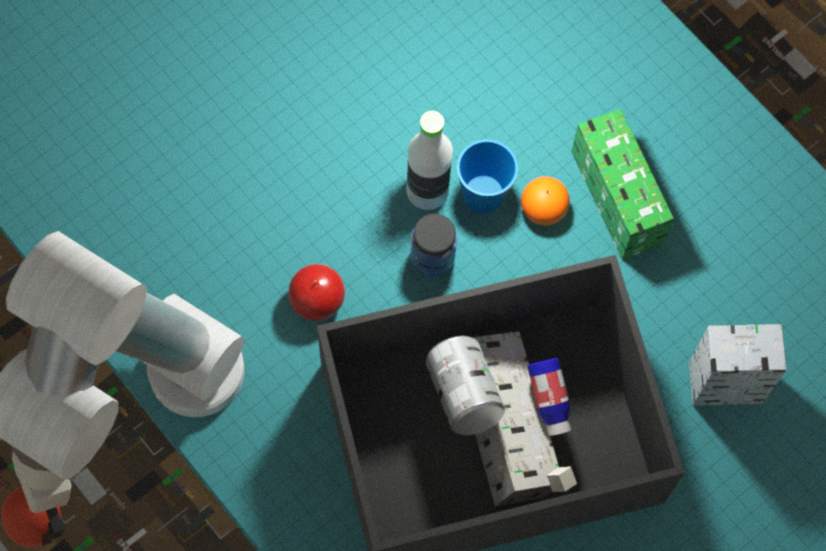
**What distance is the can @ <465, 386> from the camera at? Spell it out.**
Eight feet.

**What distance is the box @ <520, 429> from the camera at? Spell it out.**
Eight feet.

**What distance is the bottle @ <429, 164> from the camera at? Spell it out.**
Eight feet.

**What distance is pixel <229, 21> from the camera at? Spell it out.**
Nine feet.

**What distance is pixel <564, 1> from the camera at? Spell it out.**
Nine feet.

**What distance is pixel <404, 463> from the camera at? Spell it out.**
Eight feet.

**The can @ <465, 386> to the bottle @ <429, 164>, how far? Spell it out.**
One foot.

